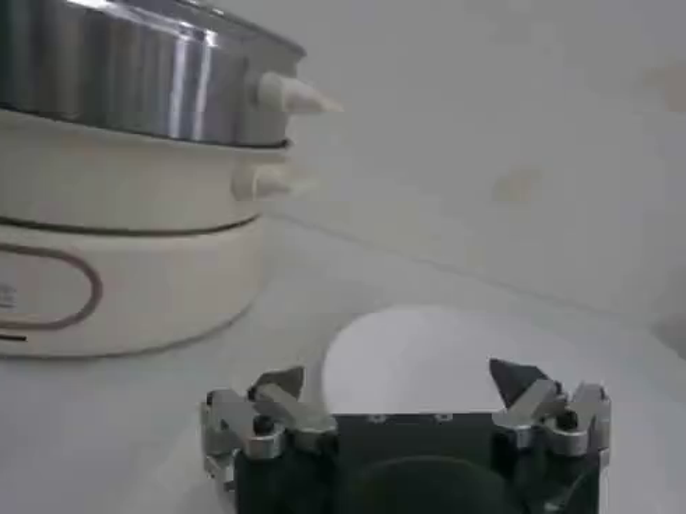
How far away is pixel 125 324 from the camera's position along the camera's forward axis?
29.6cm

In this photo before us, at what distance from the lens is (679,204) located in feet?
1.85

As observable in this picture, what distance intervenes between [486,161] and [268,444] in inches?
22.16

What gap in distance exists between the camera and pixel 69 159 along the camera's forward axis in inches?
9.75

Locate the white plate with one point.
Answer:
(417, 356)

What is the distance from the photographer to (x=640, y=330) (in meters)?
0.59

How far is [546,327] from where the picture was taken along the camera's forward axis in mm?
528

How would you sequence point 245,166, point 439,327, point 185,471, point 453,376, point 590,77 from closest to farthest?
1. point 185,471
2. point 245,166
3. point 453,376
4. point 439,327
5. point 590,77

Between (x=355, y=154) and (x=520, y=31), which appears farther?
(x=355, y=154)

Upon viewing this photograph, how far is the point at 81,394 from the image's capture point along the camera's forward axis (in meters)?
0.28

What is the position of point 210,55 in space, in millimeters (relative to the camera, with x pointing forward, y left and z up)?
(261, 74, 113)

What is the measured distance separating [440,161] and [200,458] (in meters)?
0.49

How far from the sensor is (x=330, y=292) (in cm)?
49.5

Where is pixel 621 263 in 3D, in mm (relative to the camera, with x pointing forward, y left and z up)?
(600, -386, -9)

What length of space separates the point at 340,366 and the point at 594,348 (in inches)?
13.39

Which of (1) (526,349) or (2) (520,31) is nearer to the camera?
(1) (526,349)

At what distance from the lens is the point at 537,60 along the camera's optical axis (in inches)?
22.08

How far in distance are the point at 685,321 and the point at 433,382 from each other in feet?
1.56
